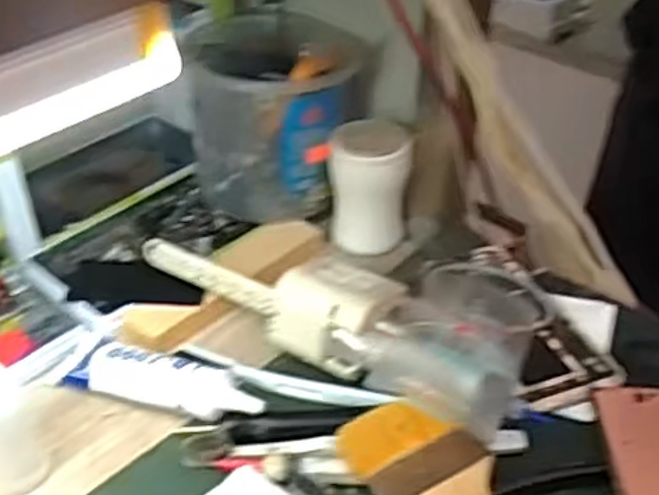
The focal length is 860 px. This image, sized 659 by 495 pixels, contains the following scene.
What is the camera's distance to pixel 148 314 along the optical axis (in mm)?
532

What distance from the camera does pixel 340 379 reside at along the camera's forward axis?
1.662 feet

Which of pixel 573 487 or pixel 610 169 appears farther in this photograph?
pixel 610 169

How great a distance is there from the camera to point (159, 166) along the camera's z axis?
70.5 centimetres

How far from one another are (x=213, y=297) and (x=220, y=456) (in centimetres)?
11.7

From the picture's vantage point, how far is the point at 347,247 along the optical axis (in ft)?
2.043

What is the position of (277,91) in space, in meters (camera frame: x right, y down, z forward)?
(-0.034, -0.101, 0.554)

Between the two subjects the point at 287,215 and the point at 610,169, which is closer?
the point at 287,215

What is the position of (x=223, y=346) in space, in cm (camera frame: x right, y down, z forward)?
(-6.6, 6.2, 53.1)

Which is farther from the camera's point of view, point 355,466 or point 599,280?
point 599,280

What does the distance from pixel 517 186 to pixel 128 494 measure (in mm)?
277

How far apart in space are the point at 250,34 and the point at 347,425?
1.023ft

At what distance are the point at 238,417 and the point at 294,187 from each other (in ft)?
0.635

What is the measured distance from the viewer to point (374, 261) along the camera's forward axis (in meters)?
0.618

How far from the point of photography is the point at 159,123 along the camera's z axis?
745mm

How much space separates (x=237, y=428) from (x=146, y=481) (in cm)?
5.7

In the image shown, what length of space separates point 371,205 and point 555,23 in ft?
2.299

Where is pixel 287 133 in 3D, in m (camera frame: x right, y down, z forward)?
(-0.028, -0.076, 0.575)

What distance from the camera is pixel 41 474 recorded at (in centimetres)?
45.3

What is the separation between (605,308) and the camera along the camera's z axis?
1.862 feet

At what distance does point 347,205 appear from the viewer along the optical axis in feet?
1.995

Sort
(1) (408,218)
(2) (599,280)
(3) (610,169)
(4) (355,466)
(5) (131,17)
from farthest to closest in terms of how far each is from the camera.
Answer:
(3) (610,169) → (1) (408,218) → (2) (599,280) → (4) (355,466) → (5) (131,17)

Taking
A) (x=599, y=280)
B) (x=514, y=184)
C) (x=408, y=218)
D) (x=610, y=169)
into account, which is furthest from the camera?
(x=610, y=169)
